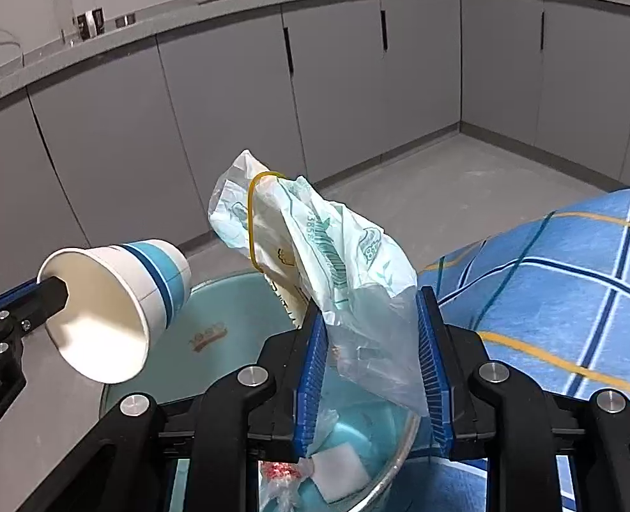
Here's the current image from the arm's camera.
Query: Checking: how far is the cloth at (628, 270) from my camera right now? In millimeters, please. No need to be exact. Digits only.
Result: 222
Query: Estimate how far the crinkled plastic bag at (334, 270) lies from the cloth at (628, 270) in the physical scene. In millimeters, please. No need to be exact. Digits only.
Result: 235
Query: How far would I have to move to get from the spot at (422, 497) to the smooth turquoise bowl at (219, 327) in a straight line? In millimeters, please. No need to be exact. Digits only.
Result: 231
